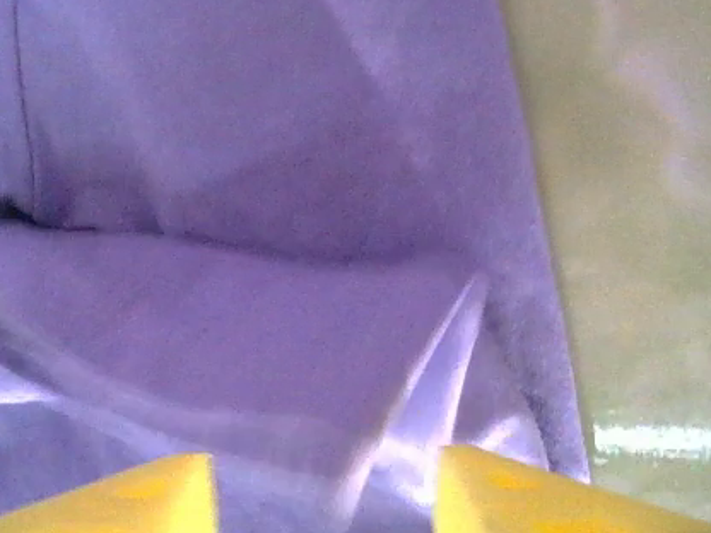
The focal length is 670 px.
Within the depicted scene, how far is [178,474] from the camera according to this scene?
83 mm

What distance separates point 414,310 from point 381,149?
0.033 metres

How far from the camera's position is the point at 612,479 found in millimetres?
147

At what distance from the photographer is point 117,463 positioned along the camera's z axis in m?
0.195

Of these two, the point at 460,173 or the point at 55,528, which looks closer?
the point at 55,528

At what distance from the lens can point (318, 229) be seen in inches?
5.67

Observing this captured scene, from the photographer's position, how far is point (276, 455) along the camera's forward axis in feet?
0.435

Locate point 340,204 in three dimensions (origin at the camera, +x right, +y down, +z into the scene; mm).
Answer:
(-3, -13, 140)

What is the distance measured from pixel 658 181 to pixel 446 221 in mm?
39

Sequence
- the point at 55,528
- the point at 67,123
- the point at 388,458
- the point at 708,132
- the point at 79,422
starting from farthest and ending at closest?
the point at 79,422 → the point at 67,123 → the point at 388,458 → the point at 708,132 → the point at 55,528

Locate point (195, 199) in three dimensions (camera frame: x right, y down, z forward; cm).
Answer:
(-3.7, -1.6, 15.2)

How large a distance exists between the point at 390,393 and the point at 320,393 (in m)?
0.014

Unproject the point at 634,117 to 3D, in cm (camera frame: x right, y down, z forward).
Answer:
(4.9, -2.6, 11.7)

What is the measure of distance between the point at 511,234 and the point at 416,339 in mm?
28

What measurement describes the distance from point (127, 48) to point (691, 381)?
0.136 meters

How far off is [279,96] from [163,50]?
0.030 metres

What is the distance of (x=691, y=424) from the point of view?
0.135 metres

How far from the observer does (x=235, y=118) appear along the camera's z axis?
142 mm

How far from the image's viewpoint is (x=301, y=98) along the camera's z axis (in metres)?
0.136

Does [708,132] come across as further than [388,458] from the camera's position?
No

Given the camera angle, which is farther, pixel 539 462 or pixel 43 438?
pixel 43 438

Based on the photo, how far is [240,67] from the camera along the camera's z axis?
138mm

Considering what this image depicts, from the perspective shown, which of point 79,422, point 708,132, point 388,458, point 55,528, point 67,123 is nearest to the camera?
point 55,528
